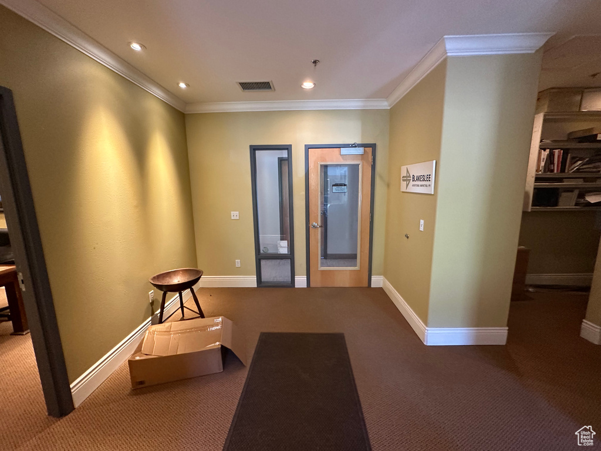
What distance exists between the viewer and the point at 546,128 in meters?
3.15

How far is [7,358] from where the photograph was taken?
211 centimetres

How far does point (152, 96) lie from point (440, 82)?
284 centimetres

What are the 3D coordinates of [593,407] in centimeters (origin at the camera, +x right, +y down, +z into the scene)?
(200, 124, 160)

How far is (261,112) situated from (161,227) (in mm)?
1969

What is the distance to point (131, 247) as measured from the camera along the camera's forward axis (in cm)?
217

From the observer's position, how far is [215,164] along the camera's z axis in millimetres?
3328

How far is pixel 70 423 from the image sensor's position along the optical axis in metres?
1.53

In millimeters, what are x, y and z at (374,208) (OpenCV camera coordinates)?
(1064, -250, 3383)

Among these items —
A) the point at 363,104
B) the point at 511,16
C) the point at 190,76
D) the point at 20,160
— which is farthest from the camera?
the point at 363,104

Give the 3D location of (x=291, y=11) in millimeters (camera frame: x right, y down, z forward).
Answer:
(-54, -1355, 1483)

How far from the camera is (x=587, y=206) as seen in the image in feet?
10.3

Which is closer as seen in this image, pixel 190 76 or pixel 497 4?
pixel 497 4

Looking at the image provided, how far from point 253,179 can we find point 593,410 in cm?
370

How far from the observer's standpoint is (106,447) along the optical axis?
4.55 feet

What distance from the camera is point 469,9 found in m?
1.49

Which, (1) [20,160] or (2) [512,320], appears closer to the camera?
(1) [20,160]

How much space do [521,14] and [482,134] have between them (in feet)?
2.47

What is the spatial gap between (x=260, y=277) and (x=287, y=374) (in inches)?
73.7

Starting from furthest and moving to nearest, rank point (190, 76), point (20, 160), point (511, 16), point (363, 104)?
point (363, 104) > point (190, 76) > point (511, 16) > point (20, 160)

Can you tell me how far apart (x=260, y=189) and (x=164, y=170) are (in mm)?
1356

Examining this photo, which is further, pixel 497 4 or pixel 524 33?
pixel 524 33

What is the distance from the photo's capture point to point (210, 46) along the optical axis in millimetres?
1845
